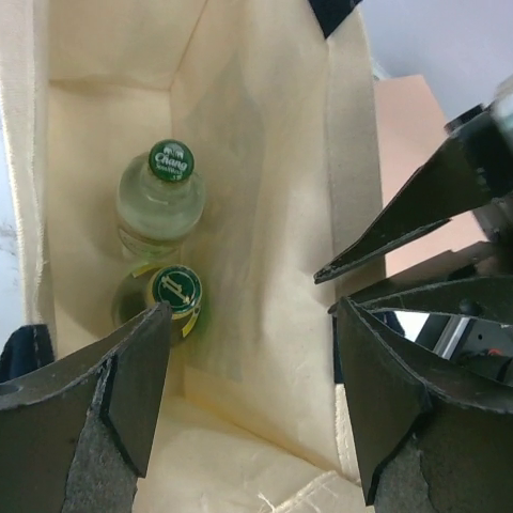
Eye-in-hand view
1. gripper close to the canvas bag near (112, 68): should it move right or left to back off?
right
2. If the fingertips moved straight toward the green bottle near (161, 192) and could travel 20 centimeters, would they fall short of it?
no
3. Is a 40 centimeters forward movement of the gripper going to undershoot the canvas bag near (112, 68) with the fingertips?
no
